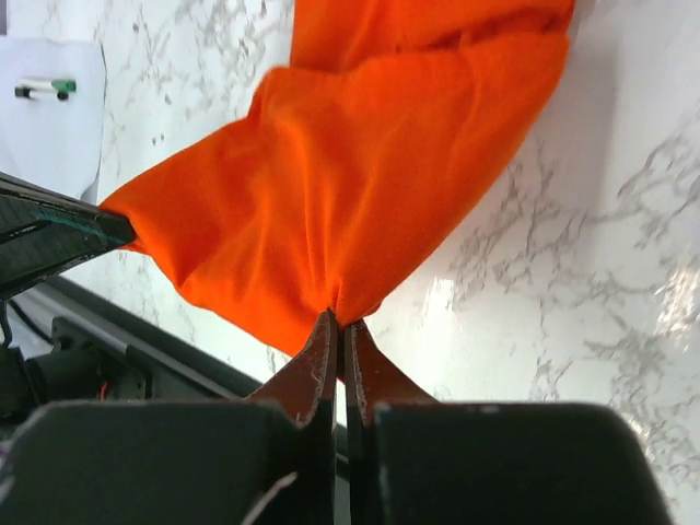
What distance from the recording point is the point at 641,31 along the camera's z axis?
0.643 ft

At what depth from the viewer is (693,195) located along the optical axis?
19.1cm

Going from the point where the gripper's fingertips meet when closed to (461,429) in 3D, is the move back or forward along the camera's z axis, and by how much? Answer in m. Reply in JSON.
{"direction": "back", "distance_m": 0.116}

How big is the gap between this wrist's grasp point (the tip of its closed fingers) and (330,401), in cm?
7.1

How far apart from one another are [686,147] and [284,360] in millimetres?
280

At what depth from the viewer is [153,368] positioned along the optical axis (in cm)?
43.0

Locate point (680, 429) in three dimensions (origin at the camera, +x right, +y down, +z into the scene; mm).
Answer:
(159, 79, 202)

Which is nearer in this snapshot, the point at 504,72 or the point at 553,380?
the point at 504,72

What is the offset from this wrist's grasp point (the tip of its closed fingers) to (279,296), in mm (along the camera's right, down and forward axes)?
(-25, -8, 20)

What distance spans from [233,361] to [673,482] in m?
0.306

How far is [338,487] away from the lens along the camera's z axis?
7.9 centimetres

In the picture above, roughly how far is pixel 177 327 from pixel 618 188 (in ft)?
1.215

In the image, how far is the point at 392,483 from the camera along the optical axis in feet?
0.102

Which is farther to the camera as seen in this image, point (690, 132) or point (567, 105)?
point (567, 105)

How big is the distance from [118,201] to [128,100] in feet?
0.864

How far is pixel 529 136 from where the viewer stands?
8.88 inches

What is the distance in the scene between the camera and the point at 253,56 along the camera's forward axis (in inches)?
12.80

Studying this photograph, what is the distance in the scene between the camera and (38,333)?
1.843 feet

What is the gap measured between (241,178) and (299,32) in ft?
0.409

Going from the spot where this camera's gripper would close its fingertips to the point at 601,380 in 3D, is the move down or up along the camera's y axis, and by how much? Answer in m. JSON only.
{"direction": "down", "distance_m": 0.039}

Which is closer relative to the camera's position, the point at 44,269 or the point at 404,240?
the point at 404,240

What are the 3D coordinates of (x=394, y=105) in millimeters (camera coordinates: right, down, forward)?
(24, -81, 219)

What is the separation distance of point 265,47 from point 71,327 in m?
0.404

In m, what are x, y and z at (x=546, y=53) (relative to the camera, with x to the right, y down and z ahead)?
(0.093, -0.099, 0.199)

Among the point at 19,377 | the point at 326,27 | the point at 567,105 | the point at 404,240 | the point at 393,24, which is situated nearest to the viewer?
the point at 404,240

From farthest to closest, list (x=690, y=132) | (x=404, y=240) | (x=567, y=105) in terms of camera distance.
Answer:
(x=567, y=105)
(x=690, y=132)
(x=404, y=240)

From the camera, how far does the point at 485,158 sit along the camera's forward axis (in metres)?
0.192
